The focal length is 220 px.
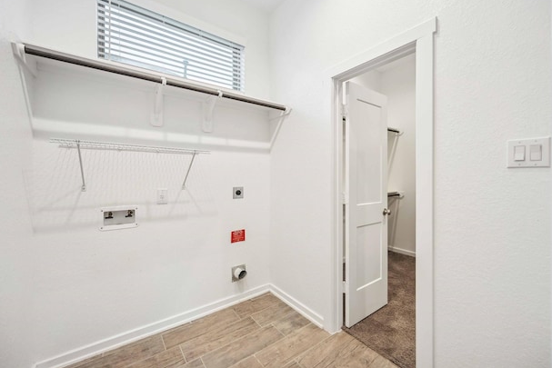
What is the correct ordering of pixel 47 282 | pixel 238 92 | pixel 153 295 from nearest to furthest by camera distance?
pixel 47 282
pixel 153 295
pixel 238 92

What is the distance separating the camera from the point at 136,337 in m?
1.70

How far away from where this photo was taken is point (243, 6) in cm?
223

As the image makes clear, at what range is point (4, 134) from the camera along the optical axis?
1033 mm

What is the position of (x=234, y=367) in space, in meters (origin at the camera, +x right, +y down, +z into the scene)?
(-0.27, 1.19, 1.46)

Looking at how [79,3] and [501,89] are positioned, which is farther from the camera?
[79,3]

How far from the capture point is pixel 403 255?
11.5 feet

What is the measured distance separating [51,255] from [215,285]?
119 centimetres

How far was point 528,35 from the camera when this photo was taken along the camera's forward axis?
0.90 meters

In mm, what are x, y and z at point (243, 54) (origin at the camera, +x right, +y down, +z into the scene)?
(-336, -1332, 2261)

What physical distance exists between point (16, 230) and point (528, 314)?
8.02 feet

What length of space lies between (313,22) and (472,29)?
122cm

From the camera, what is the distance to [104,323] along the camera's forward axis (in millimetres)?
1592

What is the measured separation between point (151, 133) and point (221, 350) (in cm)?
170

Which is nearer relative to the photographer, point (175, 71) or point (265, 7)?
point (175, 71)

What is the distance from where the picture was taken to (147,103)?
1712 mm

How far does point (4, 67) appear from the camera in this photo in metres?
1.04

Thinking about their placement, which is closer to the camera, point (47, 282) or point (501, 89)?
point (501, 89)

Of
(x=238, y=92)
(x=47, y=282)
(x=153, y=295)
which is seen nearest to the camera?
(x=47, y=282)

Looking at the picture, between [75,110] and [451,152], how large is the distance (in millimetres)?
2283

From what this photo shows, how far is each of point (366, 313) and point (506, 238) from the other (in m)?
1.34

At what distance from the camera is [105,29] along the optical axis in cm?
164

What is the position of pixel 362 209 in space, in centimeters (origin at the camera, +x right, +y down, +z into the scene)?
(74, 22, 191)
